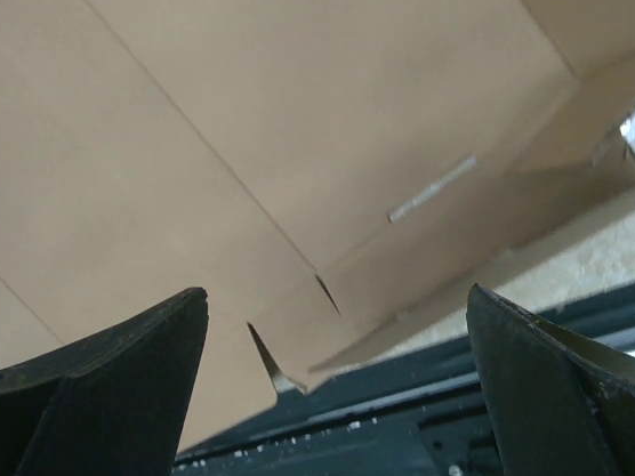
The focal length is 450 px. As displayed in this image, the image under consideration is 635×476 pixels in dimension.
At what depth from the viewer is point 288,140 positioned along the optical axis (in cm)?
26.3

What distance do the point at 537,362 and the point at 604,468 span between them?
0.086ft

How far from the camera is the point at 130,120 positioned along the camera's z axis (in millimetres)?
291

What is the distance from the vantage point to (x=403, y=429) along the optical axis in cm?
31.1

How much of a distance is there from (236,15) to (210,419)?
0.275m

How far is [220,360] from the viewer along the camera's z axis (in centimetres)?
33.0

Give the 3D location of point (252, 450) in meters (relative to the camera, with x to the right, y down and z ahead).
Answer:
(-0.052, 0.173, 0.366)

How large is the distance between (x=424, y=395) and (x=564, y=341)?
0.761 ft

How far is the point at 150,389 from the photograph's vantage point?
0.106 metres

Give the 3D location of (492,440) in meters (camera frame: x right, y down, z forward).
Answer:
(0.115, 0.133, 0.288)

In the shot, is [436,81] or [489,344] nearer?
[489,344]

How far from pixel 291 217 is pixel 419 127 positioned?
0.094 m

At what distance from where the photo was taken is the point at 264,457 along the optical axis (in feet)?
1.192

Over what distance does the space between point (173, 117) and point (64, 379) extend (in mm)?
233

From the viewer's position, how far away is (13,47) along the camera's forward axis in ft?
0.978

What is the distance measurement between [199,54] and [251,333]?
184 millimetres

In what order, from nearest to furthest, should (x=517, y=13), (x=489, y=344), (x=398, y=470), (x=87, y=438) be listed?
1. (x=87, y=438)
2. (x=489, y=344)
3. (x=517, y=13)
4. (x=398, y=470)

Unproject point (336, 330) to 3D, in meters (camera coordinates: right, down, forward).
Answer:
(0.013, 0.061, 0.297)

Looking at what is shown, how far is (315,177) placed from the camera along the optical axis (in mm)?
266

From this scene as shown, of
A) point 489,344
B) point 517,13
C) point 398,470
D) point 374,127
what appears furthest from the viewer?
point 398,470

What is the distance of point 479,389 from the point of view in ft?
0.952

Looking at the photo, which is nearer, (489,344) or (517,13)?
(489,344)

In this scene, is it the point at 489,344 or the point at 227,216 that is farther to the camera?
the point at 227,216
